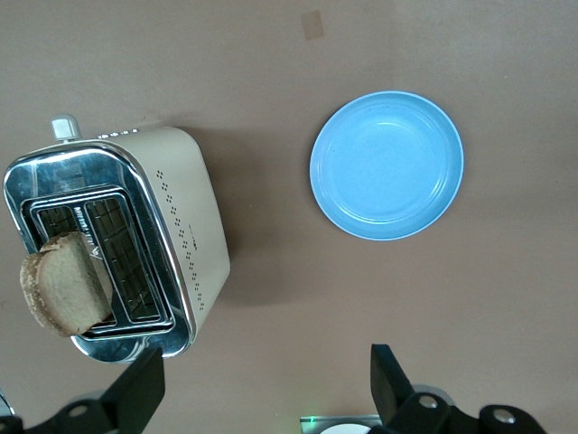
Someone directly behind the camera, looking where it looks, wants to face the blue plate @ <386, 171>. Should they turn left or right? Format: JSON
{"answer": "right"}
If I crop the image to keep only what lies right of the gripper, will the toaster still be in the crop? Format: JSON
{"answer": "no"}
